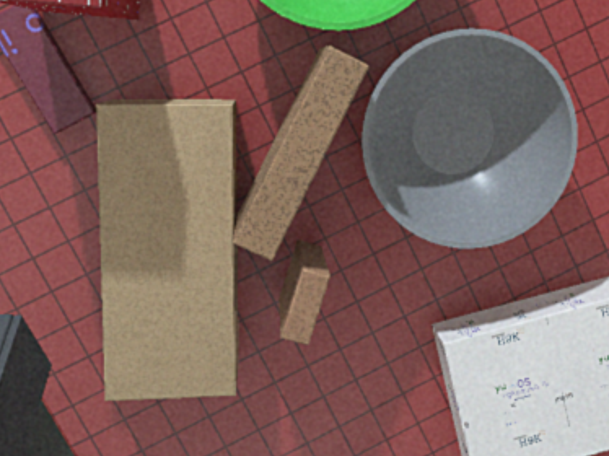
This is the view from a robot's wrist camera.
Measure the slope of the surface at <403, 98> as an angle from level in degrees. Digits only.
47
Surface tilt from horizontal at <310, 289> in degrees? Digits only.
0
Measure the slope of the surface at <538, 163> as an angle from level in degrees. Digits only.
56
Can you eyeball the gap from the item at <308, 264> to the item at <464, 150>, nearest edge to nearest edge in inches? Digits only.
1.4
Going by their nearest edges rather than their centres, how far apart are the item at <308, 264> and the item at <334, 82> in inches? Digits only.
0.5
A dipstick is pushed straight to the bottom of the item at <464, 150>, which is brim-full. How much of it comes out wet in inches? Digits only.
1.5
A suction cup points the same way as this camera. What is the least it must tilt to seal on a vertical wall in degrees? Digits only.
79
